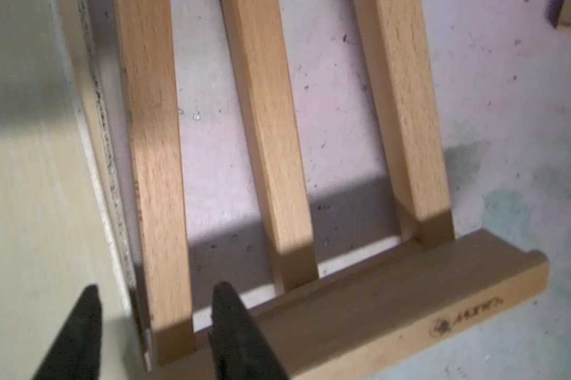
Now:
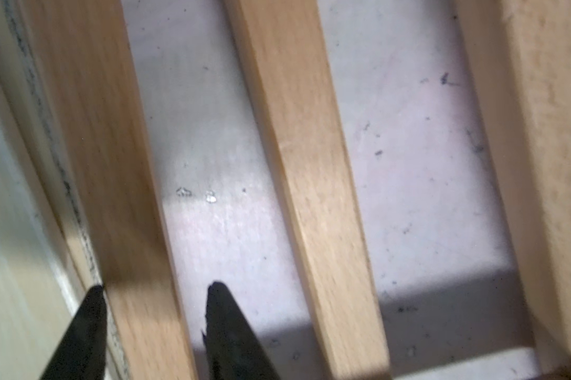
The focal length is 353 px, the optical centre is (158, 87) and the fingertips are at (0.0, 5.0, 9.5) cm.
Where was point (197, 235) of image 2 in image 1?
[186, 146]
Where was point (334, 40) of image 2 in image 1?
[282, 5]
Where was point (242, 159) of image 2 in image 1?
[220, 86]
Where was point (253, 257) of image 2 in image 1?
[223, 165]
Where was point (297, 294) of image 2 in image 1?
[252, 195]
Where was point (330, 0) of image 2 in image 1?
out of view
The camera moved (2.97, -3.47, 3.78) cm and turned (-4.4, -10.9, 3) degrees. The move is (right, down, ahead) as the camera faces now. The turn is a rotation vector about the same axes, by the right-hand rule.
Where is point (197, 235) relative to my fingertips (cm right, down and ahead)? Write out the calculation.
In image 1: (186, 146)
Lens distortion: small
Corrected for the turn = (186, 146) rotated by (4.4, 10.9, -3) degrees = (257, 117)
Disparity in y = 117 - 235 = -118 px
Pixels from centre = 117 - 87 = 30 px
Depth = (focal length * move down - pixels from centre * move ahead) / disparity = (353 * (-3.47) - 30 * 3.78) / (-118) = (-1224.91 - 113.4) / (-118) = -1338.31 / (-118) = 11.3 cm
Right of the camera: about 1.3 cm
Down from the camera: about 4.4 cm
Offset = (right, down, depth) - fingertips = (1.3, 4.4, 11.3) - (0.0, 5.0, 9.5) = (1.3, -0.6, 1.8) cm
Between the fingers? no
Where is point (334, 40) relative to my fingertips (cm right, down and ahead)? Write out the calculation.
In image 1: (282, 5)
Lens distortion: small
Corrected for the turn = (282, 5) rotated by (4.4, 10.9, -3) degrees = (362, -42)
Disparity in y = -42 - 40 = -82 px
Pixels from centre = -42 - 87 = -129 px
Depth = (focal length * move down - pixels from centre * move ahead) / disparity = (353 * (-3.47) - (-129) * 3.78) / (-82) = (-1224.91 - (-487.62)) / (-82) = -737.29 / (-82) = 9.0 cm
Right of the camera = (x - centre x) * depth / focal length = (334 - 158) * 9.0 / 353 = 4.5 cm
Down from the camera = (y - centre y) * depth / focal length = (40 - 87) * 9.0 / 353 = -1.2 cm
Offset = (right, down, depth) - fingertips = (4.5, -1.2, 9.0) - (0.0, 5.0, 9.5) = (4.5, -6.2, -0.5) cm
Between the fingers? no
